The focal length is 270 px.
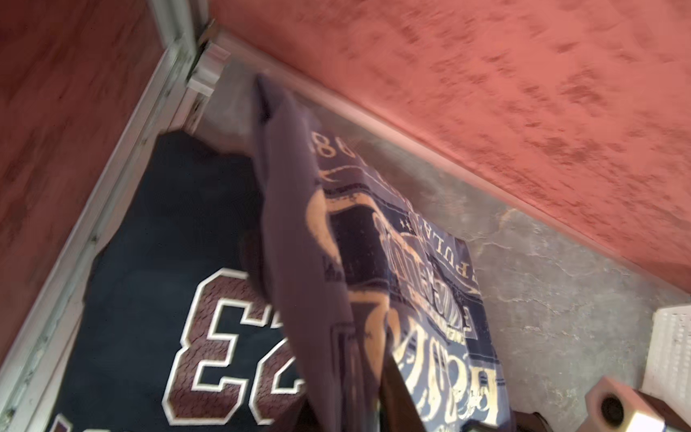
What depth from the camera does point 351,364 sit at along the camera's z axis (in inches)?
2.77

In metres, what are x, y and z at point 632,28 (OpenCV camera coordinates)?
(0.208, -0.126, 0.185)

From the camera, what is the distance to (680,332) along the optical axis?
1.569 ft

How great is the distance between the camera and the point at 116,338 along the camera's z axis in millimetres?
205

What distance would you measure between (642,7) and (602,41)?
2.7cm

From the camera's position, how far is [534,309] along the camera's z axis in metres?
0.414

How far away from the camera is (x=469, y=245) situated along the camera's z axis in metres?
0.382

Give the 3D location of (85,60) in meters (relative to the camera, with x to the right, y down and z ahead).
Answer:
(-0.184, -0.103, 0.201)

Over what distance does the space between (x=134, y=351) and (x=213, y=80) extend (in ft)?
0.782

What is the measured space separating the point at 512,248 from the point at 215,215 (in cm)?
41.2

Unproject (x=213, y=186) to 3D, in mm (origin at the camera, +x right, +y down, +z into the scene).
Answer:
(-110, -24, 235)

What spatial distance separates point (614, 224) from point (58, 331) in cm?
75.2

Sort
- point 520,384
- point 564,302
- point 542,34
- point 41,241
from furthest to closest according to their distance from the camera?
point 564,302
point 520,384
point 41,241
point 542,34

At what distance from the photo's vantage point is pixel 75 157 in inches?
9.07

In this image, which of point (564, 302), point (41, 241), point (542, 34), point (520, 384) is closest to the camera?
point (542, 34)

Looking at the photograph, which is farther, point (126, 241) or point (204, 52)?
point (204, 52)

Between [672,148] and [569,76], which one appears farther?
[672,148]

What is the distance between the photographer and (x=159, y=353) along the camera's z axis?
215 mm

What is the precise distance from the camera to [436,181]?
1.232 ft

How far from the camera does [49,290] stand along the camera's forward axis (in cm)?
25.9

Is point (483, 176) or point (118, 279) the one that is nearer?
point (118, 279)

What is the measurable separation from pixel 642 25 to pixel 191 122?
0.377 meters

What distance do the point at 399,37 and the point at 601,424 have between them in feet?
1.113
